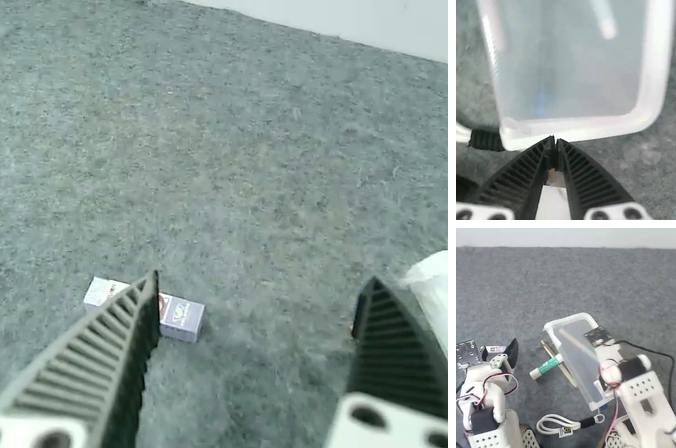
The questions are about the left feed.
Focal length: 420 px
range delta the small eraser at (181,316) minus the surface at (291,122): -10.5 centimetres
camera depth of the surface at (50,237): 22.7 centimetres
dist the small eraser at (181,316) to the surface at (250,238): 6.3 centimetres
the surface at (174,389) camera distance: 19.0 centimetres
